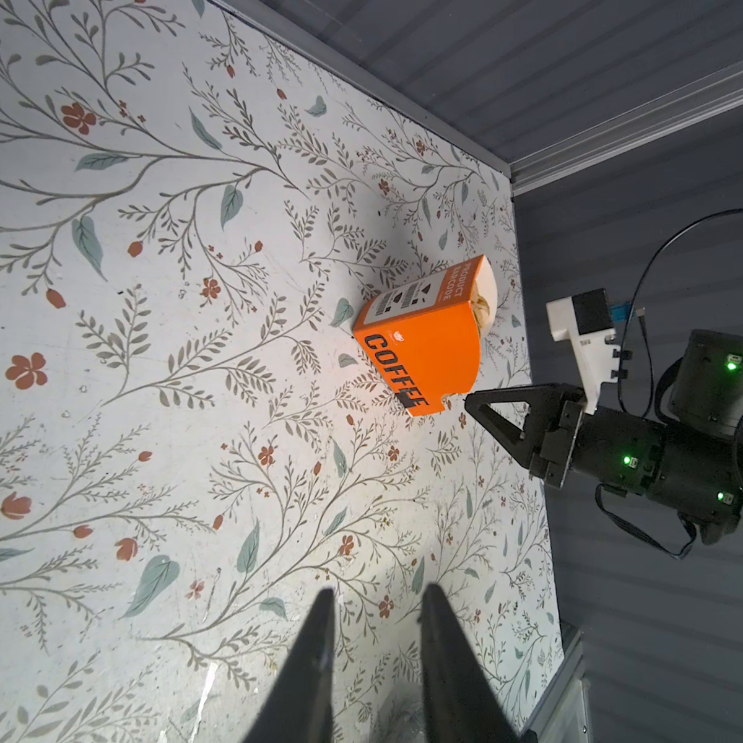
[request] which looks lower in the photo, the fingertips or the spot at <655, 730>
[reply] the spot at <655, 730>
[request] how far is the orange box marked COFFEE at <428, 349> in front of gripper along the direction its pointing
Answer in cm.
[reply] 25.2
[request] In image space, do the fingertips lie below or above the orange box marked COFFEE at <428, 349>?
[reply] below
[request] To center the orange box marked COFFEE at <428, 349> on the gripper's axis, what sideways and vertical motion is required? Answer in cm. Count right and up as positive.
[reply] [4.5, -5.0]
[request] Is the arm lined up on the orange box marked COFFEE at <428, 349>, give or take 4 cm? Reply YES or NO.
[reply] NO
